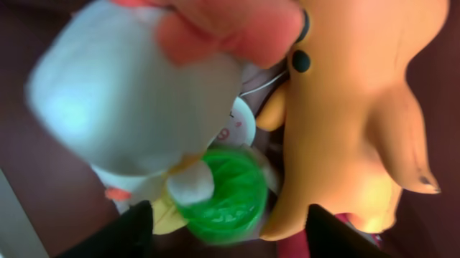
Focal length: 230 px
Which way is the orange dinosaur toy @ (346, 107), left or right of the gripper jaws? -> Going by the photo, right.
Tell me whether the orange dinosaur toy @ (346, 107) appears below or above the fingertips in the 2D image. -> In the 2D image, the orange dinosaur toy @ (346, 107) is above the fingertips.
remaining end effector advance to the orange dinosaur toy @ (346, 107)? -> 0.020 m ahead.
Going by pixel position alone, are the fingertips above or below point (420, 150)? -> In the picture, the fingertips are below point (420, 150).
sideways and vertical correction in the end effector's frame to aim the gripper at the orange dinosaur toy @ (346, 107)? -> It's 0.048 m to the right and 0.038 m up in the gripper's frame.
